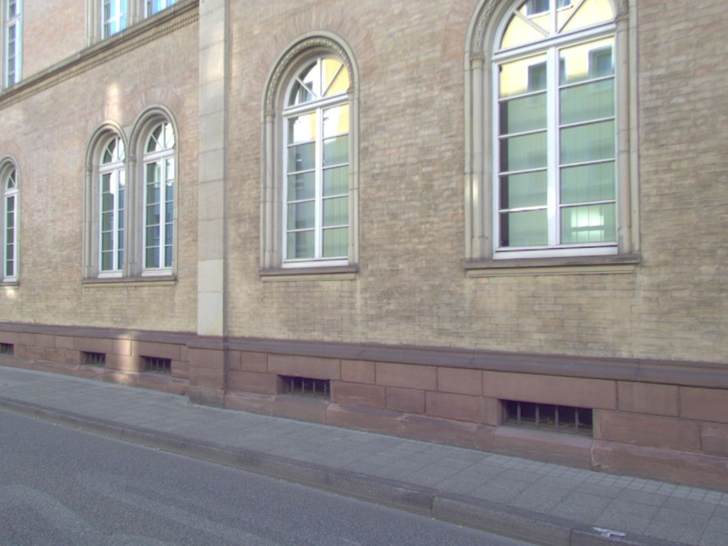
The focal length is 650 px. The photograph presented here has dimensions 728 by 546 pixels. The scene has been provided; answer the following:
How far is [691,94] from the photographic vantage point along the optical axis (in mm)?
5726

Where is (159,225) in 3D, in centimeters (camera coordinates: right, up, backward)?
(-358, 83, -1097)

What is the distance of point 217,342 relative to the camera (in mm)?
8574

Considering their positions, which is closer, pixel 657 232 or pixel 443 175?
pixel 657 232

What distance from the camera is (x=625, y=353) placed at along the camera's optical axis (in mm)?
5901

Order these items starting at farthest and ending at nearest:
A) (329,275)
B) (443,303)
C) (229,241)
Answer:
(229,241) → (329,275) → (443,303)

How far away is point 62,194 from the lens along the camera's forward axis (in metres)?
11.9

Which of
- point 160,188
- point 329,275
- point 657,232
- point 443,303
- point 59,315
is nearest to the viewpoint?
point 657,232

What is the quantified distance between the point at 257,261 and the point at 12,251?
26.6 feet

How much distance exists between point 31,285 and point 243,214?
6.63 meters

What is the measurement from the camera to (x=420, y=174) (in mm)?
7065

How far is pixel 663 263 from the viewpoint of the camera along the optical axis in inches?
227

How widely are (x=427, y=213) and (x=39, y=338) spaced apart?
29.3ft

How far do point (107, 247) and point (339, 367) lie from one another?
20.7ft

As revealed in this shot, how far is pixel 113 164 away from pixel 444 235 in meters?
7.10

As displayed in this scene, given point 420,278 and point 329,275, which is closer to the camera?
point 420,278

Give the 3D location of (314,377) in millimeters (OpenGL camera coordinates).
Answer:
(-597, -1213, -7700)

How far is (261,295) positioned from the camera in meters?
8.30

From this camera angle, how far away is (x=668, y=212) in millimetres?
5737

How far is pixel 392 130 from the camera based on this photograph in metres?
7.27

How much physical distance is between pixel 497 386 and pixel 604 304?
1193 mm

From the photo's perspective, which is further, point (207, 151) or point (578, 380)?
point (207, 151)

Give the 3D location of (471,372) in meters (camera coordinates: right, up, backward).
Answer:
(1.02, -0.94, -6.54)
